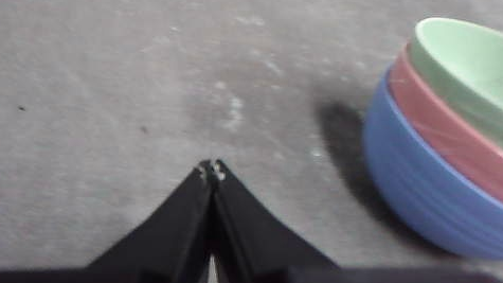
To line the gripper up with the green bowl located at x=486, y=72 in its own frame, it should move 20 centimeters to the right and 5 centimeters down.
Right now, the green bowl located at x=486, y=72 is 30 centimeters from the gripper tips.
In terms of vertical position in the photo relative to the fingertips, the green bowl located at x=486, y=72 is further up.
